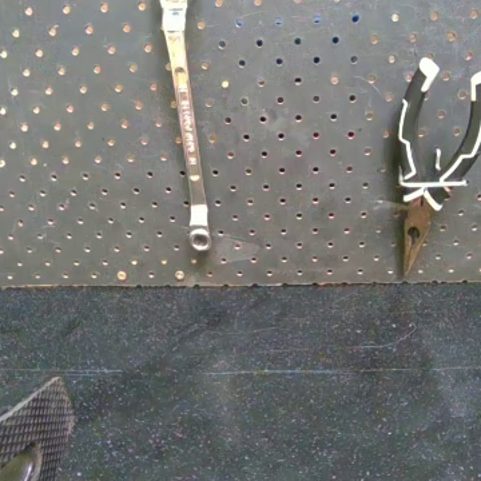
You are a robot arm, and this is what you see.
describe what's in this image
A silver wrench and a pair of pliers with black and white handles hang on a grey pegboard above a dark speckled surface, with part of a textured gripper finger at the lower left.

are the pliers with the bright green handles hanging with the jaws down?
The jaws do point down, but the handles are black and white, not green.

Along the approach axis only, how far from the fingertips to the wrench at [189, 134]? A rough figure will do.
239 mm

